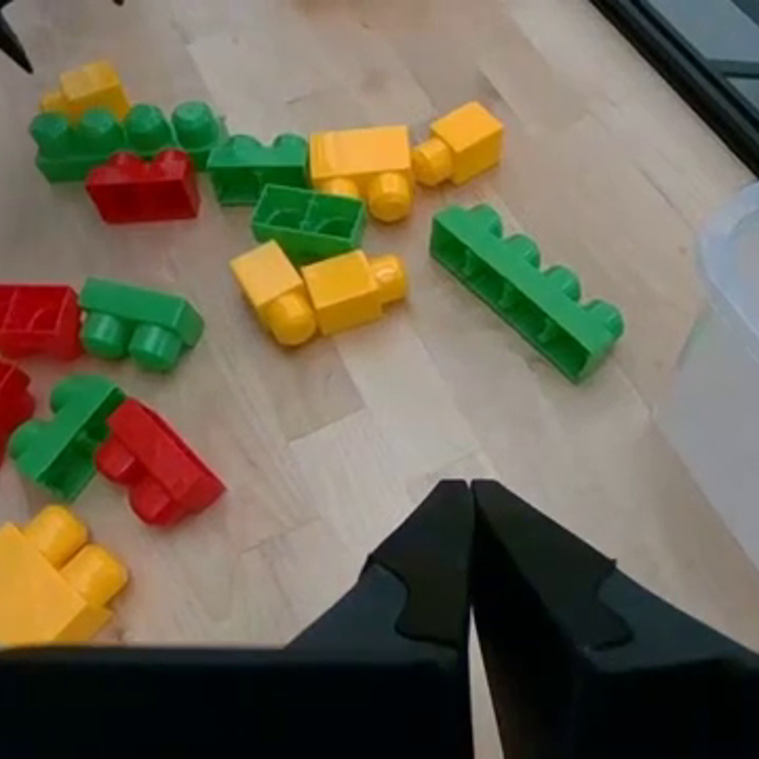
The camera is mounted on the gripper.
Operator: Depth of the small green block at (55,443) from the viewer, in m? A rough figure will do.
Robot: 0.35 m
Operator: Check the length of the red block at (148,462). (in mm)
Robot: 67 mm
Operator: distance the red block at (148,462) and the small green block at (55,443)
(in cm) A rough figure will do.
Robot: 5 cm
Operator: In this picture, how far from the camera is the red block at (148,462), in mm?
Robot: 344 mm
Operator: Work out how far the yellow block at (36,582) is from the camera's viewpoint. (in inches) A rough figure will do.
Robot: 13 in
